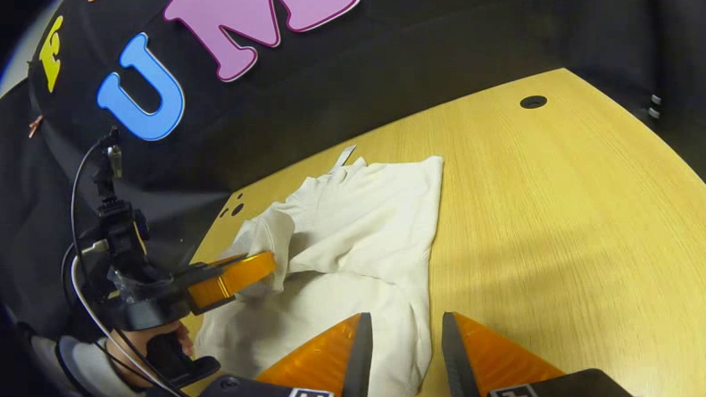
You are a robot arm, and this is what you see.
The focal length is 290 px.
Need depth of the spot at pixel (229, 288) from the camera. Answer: It's 278 mm away.
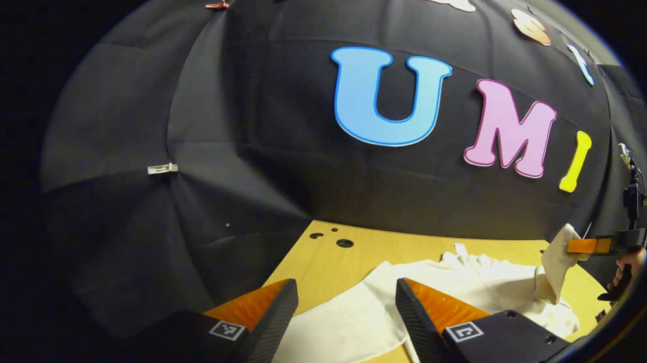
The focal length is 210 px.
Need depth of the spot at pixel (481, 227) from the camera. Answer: It's 570 mm away.
